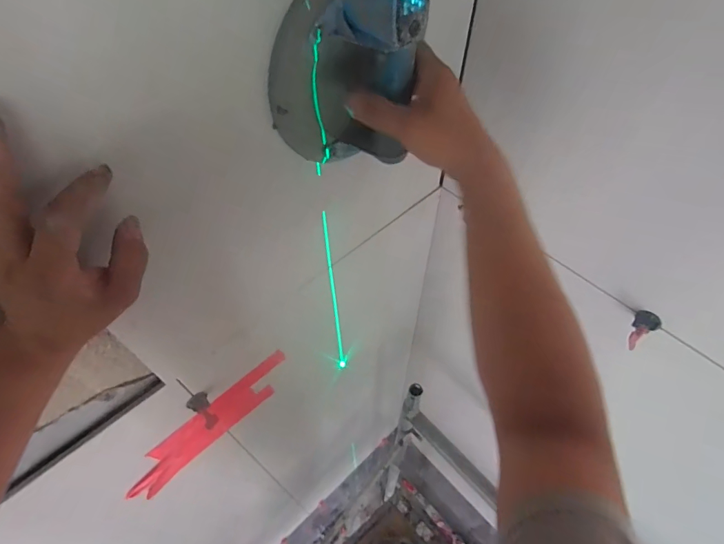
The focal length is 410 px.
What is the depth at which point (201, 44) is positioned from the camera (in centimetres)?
33.4

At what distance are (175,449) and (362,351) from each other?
51.8 cm

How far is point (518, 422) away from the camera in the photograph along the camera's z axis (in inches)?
14.04

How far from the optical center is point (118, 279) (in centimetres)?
33.0

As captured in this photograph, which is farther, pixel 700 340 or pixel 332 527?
pixel 332 527

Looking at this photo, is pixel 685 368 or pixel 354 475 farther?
pixel 354 475

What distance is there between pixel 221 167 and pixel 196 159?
0.025 metres

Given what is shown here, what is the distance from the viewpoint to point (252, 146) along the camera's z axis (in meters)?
0.397

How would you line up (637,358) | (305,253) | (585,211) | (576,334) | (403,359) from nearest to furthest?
(576,334)
(305,253)
(585,211)
(637,358)
(403,359)

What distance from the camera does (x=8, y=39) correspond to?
9.28 inches

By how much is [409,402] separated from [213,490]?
49.3 cm

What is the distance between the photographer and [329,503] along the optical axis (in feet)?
6.693

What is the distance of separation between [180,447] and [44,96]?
0.544m

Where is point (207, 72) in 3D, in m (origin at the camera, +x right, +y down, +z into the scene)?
(-0.129, -0.167, 0.346)

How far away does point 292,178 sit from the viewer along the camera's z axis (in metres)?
0.464

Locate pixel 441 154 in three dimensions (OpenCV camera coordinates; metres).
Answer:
(0.071, -0.104, 0.367)

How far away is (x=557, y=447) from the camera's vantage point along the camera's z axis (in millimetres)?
322

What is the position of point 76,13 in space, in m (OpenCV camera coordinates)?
(-0.177, -0.160, 0.256)

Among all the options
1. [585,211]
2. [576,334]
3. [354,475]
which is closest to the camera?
[576,334]

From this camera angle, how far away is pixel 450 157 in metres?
0.366

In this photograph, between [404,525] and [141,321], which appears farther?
[404,525]

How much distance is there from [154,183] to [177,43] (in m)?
0.110

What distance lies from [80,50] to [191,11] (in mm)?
93
